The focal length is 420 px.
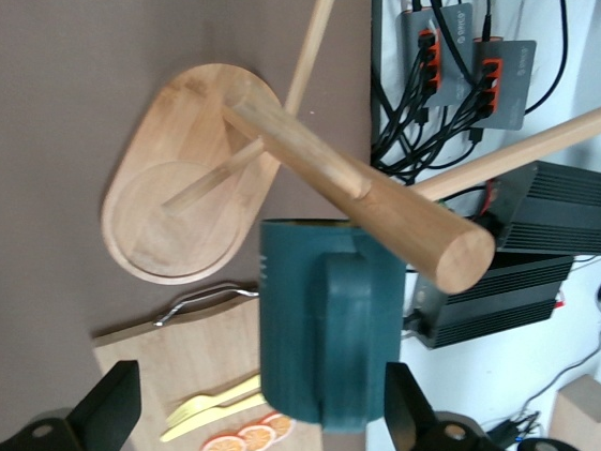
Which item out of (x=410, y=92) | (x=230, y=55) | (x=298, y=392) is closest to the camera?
(x=298, y=392)

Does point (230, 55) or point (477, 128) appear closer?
point (230, 55)

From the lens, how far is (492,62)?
0.442 meters

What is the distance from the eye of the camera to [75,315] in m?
0.396

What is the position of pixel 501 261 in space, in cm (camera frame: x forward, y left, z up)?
(57.0, -27.4, -5.0)

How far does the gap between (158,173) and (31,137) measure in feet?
0.327

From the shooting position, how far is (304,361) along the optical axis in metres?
0.188

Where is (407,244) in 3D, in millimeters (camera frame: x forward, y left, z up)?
(146, -37, -7)

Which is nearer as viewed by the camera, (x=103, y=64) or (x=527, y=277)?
(x=103, y=64)

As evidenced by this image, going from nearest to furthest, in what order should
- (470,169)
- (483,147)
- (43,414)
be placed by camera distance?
(470,169), (43,414), (483,147)

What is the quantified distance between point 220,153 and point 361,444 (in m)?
0.568

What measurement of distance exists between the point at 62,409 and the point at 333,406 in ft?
1.265

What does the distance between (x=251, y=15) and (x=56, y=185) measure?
0.718 feet

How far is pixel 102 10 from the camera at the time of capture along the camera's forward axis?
0.306 meters

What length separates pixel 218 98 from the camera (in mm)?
359

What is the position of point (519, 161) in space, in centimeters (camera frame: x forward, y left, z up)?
(16.5, -8.6, 2.5)

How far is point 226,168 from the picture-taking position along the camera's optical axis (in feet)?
0.859

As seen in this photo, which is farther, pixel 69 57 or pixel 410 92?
pixel 410 92

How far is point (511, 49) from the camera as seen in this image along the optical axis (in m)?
0.434

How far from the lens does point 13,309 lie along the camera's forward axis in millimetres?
369

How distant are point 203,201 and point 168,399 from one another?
0.239 metres

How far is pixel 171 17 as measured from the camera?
0.327 metres

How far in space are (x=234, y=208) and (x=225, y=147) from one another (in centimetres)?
6.2
